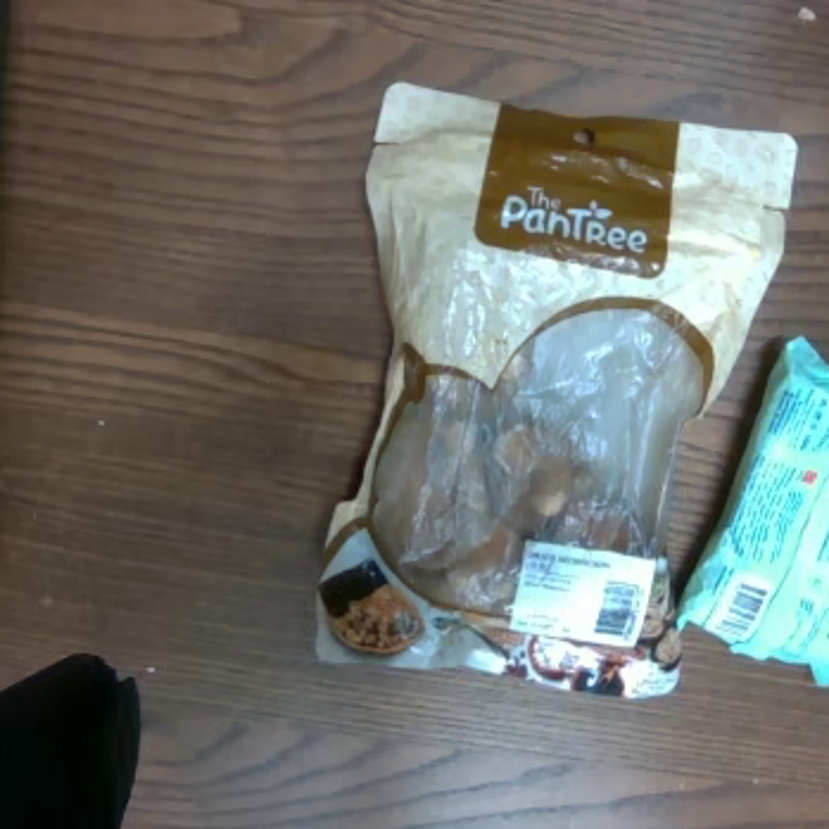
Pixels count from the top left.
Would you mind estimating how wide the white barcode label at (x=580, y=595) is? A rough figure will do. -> It measures about 5 centimeters.
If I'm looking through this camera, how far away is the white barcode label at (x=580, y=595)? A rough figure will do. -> Maybe 29 centimeters.
